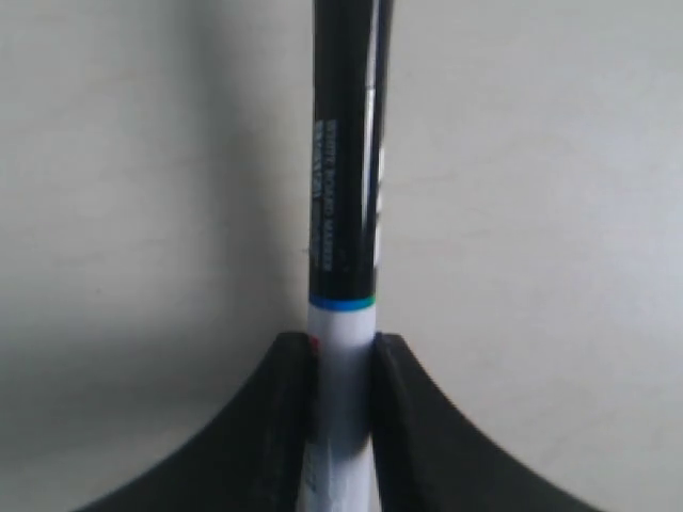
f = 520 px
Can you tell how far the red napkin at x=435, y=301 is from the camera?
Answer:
The camera can't see the red napkin from here.
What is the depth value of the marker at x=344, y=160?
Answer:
3.8in
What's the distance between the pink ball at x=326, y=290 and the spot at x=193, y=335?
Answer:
I don't see a pink ball.
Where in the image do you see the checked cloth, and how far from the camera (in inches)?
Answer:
I don't see the checked cloth anywhere in the frame.
